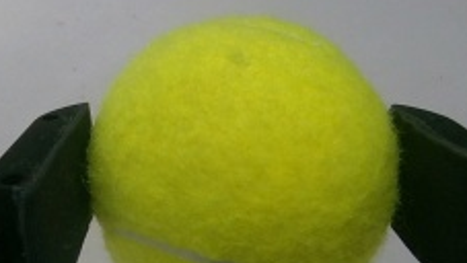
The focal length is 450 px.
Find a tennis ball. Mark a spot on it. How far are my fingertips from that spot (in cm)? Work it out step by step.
Where the fingertips would meet: at (228, 155), depth ≈ 10.8 cm
Tennis ball: at (241, 169), depth ≈ 8.4 cm
Forward = object depth − fingertip depth = 8.4 − 10.8 = -2.4 cm
Right of the fingertips ≈ 0.1 cm
Down from the fingertips ≈ 0.4 cm
Total distance = √(forward² + right² + down²) = √((-2.4)² + 0.1² + 0.4²) = 2.4 cm
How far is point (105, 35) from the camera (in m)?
0.21
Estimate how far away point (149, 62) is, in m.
0.09
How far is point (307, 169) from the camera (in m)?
0.09
